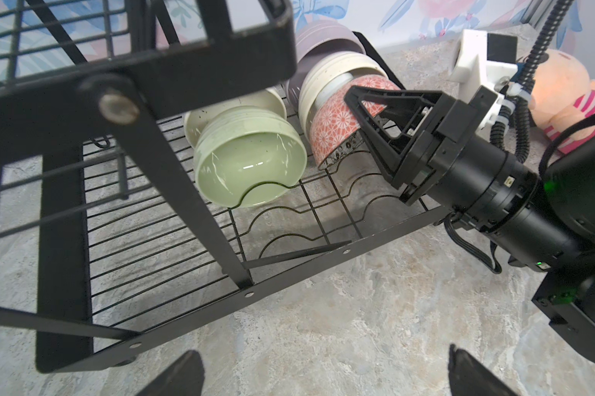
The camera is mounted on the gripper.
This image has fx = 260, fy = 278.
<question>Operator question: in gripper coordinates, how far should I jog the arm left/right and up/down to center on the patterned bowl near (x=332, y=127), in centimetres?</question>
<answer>0.4 cm right, 4.8 cm up.</answer>
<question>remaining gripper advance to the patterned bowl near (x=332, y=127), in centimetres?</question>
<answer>18.3 cm.</answer>
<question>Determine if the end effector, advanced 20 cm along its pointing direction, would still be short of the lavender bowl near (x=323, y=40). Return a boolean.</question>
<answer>True</answer>
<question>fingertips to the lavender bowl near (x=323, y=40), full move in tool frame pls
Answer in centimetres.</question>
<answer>0.5 cm left, 12.0 cm up, 27.5 cm forward.</answer>
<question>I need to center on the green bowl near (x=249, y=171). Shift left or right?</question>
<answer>Left.</answer>
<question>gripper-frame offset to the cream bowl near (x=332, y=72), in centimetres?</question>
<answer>0.5 cm right, 9.0 cm up, 23.1 cm forward.</answer>
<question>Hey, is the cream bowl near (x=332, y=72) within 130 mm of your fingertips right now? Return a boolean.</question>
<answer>False</answer>
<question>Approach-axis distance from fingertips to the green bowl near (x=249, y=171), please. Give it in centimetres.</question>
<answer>22.4 cm.</answer>
